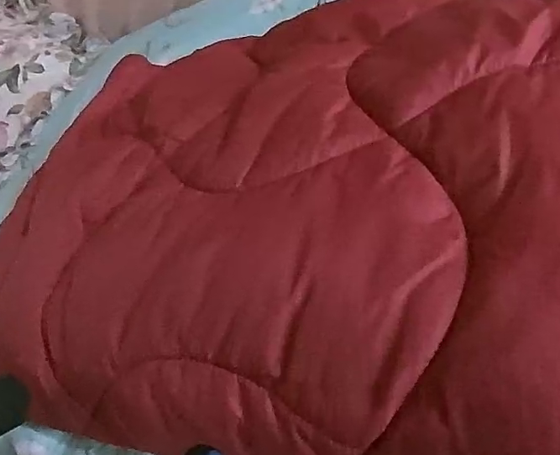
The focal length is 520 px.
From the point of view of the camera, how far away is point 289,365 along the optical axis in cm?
16.1

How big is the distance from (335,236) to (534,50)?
126mm

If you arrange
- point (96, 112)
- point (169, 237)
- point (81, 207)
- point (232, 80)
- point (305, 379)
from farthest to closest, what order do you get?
point (96, 112) > point (232, 80) > point (81, 207) > point (169, 237) > point (305, 379)

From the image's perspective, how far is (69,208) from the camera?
28.8 centimetres

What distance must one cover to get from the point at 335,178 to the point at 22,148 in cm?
65.2

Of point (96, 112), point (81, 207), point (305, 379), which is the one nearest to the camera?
point (305, 379)

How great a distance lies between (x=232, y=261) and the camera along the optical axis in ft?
0.622

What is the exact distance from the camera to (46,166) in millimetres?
360

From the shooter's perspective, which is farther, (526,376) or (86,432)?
(86,432)

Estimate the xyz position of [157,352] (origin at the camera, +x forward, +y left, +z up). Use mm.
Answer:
(190, 48, -45)

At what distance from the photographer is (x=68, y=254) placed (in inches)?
10.50

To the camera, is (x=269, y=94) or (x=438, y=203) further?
(x=269, y=94)

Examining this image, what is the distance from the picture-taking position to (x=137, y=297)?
0.207m

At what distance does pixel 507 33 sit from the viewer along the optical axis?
212 millimetres

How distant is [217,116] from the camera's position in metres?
0.279

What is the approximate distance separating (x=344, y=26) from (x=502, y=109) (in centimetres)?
15.1

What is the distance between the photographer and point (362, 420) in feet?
0.485

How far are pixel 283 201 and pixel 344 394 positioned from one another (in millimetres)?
79

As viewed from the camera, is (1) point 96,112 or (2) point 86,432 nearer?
(2) point 86,432

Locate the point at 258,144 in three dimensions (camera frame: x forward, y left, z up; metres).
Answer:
(0.231, 0.011, 0.037)

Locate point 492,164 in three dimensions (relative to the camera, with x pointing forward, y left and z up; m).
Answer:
(0.168, -0.072, 0.023)

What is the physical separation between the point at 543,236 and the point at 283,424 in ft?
0.343

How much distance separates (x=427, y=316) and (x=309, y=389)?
44 mm
